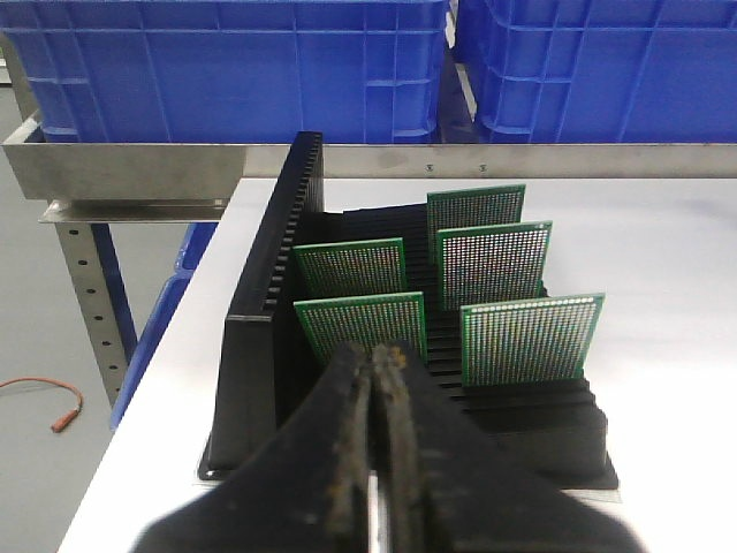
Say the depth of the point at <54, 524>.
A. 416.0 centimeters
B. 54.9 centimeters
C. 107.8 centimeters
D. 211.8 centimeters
C
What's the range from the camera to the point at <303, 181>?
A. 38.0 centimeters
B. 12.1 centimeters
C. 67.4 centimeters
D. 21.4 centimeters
A
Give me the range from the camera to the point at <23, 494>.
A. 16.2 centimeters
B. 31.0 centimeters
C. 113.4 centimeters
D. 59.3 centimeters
C
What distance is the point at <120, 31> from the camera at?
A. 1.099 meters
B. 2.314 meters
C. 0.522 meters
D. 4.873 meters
C
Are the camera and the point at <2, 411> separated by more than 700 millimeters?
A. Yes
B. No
A
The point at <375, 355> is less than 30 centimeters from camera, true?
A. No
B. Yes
B
